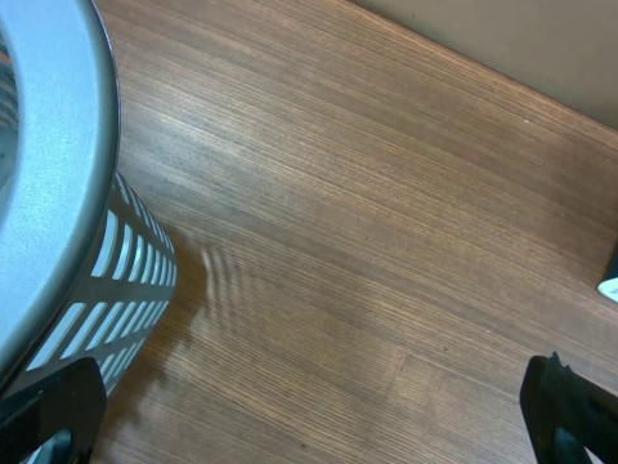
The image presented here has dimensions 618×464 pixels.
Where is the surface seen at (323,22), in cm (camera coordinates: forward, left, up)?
(41.1, -1.5, 20.7)

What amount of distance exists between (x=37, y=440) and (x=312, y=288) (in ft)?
0.97

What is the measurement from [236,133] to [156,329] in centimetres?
18.6

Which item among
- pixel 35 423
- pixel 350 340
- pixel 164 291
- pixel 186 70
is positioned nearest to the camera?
pixel 35 423

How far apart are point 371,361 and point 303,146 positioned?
0.20 m

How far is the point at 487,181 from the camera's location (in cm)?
38.8

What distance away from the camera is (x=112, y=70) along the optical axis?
3.62 inches

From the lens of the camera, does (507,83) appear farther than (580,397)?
Yes

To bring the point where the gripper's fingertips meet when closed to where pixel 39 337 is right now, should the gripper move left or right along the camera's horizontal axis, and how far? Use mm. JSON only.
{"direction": "left", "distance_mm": 54}

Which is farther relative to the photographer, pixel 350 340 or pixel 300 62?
pixel 300 62

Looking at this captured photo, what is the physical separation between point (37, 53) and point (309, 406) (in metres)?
0.32

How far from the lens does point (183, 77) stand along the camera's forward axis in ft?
1.29

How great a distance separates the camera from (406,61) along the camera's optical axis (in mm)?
407

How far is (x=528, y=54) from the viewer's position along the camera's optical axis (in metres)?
0.38

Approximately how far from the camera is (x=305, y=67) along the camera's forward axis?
402 millimetres

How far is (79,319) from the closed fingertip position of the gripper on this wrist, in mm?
106

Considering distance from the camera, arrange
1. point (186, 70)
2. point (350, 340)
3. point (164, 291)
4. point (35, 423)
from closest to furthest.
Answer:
point (35, 423)
point (164, 291)
point (350, 340)
point (186, 70)

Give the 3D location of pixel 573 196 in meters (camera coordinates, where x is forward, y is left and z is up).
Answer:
(0.388, -0.250, 0.033)

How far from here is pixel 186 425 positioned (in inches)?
13.34

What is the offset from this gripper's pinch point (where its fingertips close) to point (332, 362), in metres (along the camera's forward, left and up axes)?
(0.257, -0.020, -0.077)

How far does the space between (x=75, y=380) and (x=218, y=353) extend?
27.6 cm

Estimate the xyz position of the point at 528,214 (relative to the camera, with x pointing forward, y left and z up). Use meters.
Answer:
(0.383, -0.204, 0.016)

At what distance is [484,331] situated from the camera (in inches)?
14.26

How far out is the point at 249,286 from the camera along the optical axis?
361mm

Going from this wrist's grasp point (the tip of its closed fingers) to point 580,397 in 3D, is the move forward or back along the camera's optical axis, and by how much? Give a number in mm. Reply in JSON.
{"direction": "back", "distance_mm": 21}

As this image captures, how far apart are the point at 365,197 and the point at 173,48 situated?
232 mm

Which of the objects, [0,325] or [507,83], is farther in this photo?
[507,83]
